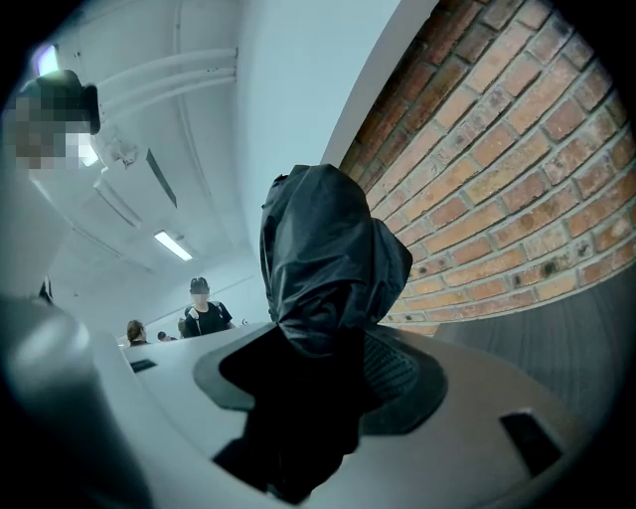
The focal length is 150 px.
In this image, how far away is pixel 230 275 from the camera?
3486 mm

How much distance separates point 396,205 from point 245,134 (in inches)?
51.99

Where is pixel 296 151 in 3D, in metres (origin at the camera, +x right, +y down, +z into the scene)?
(-0.087, -0.396, 0.538)

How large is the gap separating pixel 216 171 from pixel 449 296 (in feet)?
9.150

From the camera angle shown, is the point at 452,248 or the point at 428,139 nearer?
the point at 428,139

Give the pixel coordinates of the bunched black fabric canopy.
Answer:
[332, 254]

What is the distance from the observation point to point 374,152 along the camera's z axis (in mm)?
422

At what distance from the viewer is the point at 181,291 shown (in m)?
2.974

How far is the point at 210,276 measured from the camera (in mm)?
3349

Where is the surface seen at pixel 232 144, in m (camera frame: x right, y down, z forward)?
(-1.152, -1.405, 1.596)

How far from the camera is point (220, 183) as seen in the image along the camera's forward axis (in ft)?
6.812

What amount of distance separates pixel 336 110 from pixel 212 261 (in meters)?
4.330

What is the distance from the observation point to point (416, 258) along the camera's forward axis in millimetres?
443

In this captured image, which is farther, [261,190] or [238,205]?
[238,205]

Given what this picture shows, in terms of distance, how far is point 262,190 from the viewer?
44.10 inches

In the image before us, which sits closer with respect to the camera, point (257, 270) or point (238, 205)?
point (238, 205)

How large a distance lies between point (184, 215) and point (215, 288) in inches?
78.82

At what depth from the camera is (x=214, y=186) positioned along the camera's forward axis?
2.053m
